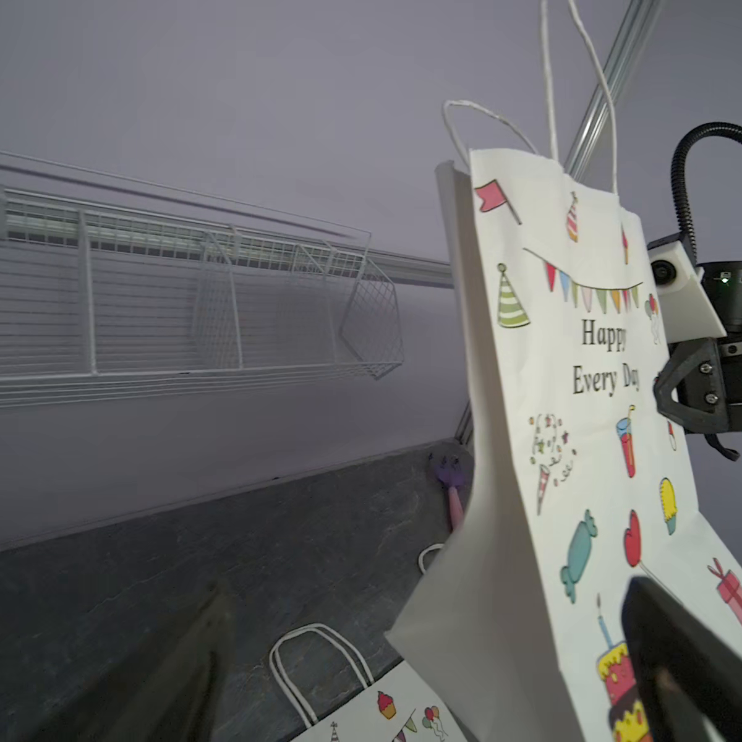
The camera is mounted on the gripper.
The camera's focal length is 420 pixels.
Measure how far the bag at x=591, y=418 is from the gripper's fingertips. About 136 millimeters from the bag at x=591, y=418.
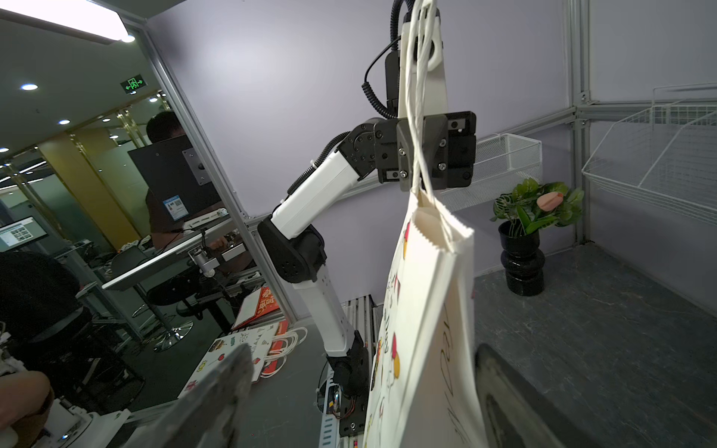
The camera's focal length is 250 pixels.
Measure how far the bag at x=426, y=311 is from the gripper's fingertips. About 36 millimeters from the bag at x=426, y=311.
